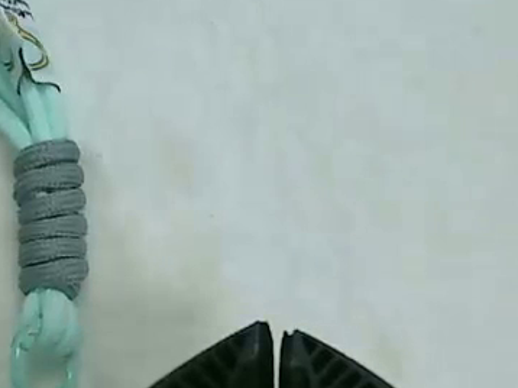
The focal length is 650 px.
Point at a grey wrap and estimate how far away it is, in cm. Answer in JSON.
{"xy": [47, 173], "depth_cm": 16.9}
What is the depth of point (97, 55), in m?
0.183
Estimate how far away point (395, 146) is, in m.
0.182
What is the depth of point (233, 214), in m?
0.178
